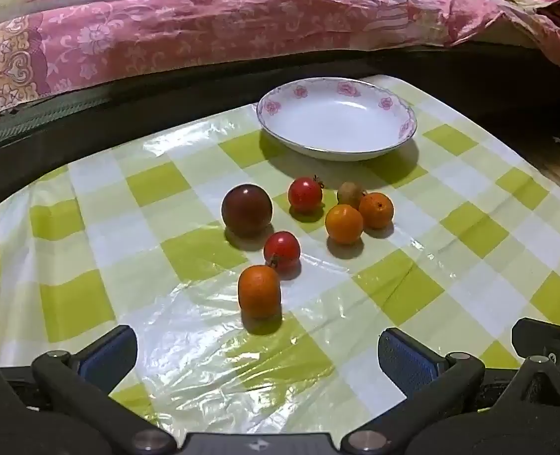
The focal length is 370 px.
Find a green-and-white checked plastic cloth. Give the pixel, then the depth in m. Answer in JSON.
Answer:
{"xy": [477, 257], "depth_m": 0.294}

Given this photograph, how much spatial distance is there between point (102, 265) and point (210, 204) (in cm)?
11.7

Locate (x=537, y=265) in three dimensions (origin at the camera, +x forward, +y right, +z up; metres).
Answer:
(0.282, 0.242, -0.032)

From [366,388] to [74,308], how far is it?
0.725ft

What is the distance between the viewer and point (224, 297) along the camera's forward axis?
26.7 centimetres

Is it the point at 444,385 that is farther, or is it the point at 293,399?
the point at 293,399

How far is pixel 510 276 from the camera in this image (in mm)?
277

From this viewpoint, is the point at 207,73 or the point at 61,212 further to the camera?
the point at 207,73

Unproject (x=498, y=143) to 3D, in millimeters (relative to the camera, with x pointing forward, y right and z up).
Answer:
(424, 293, 114)

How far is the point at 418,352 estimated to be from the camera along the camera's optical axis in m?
0.109

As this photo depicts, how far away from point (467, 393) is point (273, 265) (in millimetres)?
210

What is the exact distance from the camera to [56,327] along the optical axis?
23.4cm

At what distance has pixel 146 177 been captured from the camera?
1.230 ft

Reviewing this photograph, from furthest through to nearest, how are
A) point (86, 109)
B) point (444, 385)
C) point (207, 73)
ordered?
point (207, 73) > point (86, 109) > point (444, 385)

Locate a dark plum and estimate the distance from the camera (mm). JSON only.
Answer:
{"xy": [246, 210], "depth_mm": 296}

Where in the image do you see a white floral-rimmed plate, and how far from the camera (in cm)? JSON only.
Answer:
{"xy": [398, 117], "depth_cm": 42.3}

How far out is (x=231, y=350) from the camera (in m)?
0.234

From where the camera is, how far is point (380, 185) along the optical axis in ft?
1.203

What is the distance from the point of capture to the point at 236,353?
23.2cm

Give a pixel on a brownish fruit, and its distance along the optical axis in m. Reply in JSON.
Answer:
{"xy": [350, 192], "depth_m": 0.329}

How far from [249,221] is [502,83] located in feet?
2.686
